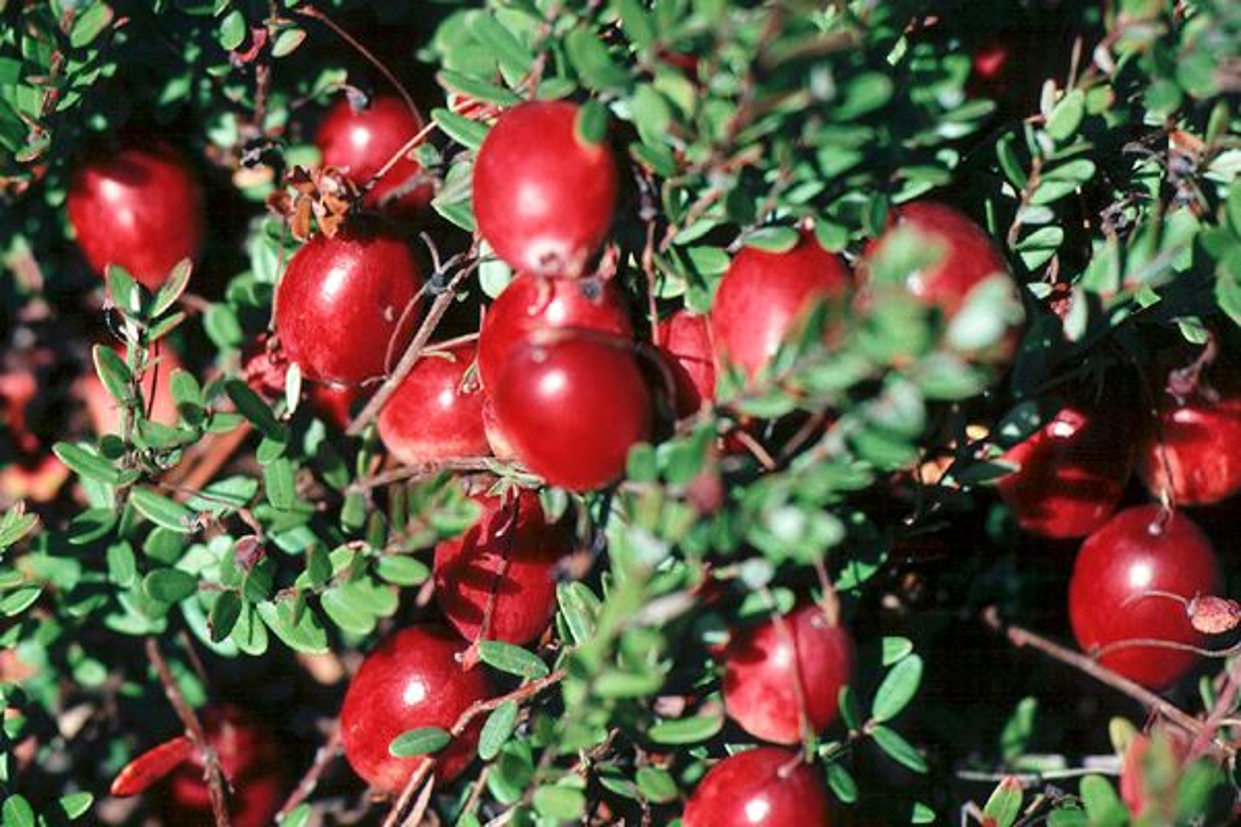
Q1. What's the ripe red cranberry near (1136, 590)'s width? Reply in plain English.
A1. Something like 1.6 cm.

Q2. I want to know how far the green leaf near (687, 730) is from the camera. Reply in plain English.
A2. Approximately 19.2 cm.

